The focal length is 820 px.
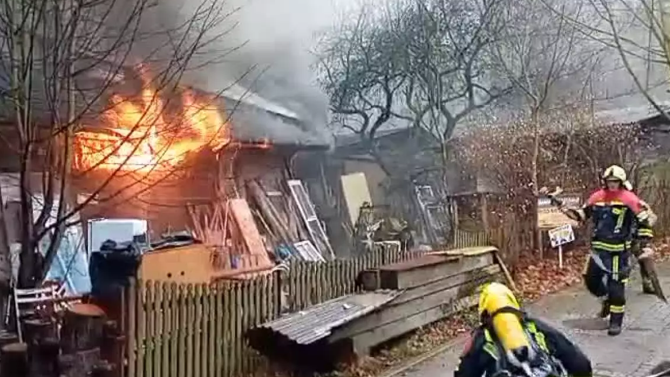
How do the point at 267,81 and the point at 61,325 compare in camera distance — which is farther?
the point at 267,81

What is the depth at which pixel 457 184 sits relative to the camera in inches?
644

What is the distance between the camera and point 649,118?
18.8 meters

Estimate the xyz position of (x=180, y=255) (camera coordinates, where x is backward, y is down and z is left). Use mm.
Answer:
(-9269, 769, 1758)

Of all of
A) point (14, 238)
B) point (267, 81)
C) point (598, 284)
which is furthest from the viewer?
point (267, 81)

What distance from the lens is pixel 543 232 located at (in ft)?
40.8

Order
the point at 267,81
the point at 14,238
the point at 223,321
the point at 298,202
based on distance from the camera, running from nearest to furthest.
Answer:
1. the point at 223,321
2. the point at 14,238
3. the point at 298,202
4. the point at 267,81

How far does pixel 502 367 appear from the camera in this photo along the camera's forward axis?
3.71m

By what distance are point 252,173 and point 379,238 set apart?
9.29ft

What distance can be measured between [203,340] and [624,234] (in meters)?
4.40

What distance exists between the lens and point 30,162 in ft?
32.9

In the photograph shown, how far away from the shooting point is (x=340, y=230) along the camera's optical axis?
16.3 meters

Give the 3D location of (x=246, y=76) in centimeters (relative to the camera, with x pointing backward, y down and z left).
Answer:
(-1631, -223, 177)

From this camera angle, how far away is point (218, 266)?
11.0 m

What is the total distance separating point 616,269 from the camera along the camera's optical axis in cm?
822

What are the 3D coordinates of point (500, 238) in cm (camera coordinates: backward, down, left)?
(-1150, 70, -232)

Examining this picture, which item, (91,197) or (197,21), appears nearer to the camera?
(91,197)

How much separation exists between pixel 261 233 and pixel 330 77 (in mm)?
6246

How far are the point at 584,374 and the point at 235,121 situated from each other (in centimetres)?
1083

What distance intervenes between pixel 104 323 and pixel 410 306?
2.90 metres

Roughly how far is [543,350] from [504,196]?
371 inches

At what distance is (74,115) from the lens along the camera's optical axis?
364 inches
